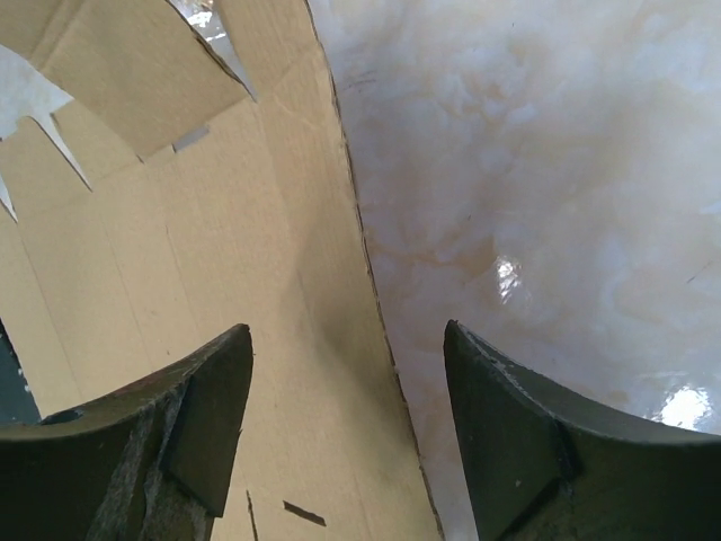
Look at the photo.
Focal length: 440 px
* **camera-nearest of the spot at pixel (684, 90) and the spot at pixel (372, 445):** the spot at pixel (684, 90)
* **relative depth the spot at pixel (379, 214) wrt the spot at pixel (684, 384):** 6.0 centimetres
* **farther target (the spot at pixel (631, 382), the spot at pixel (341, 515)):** the spot at pixel (341, 515)
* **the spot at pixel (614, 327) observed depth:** 17.2 centimetres
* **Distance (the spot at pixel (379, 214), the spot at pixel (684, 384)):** 14.4 centimetres
